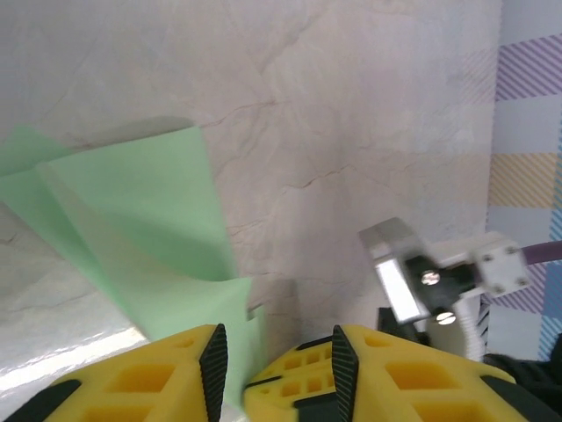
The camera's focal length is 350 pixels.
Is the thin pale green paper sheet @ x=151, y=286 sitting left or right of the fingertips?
left

